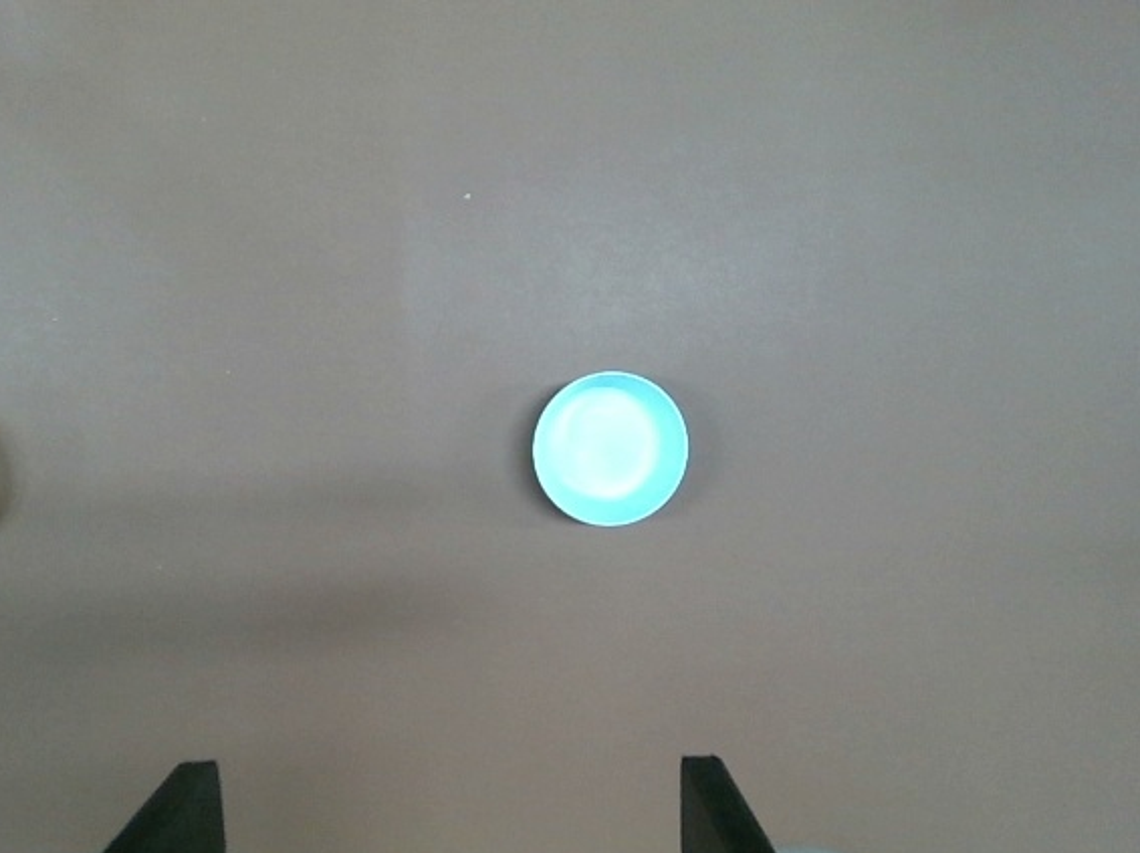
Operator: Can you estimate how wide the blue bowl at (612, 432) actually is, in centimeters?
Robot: About 12.0 cm across.
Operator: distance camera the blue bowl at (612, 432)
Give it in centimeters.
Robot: That's 62.6 cm.
